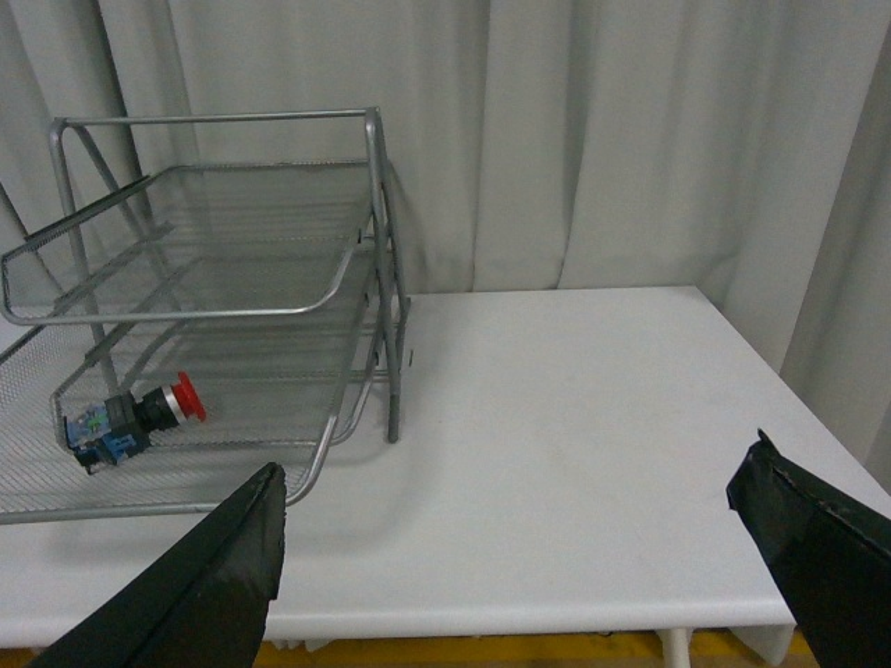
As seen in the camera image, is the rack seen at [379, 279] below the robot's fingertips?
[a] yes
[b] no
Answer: b
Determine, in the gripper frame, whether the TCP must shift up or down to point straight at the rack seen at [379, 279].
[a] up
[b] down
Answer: b
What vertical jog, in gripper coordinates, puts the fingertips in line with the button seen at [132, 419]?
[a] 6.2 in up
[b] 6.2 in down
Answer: b
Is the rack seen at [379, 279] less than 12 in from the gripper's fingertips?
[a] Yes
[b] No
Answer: b
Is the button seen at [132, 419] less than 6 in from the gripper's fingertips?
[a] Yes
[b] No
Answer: b
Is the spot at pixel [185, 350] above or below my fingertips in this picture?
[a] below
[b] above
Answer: b
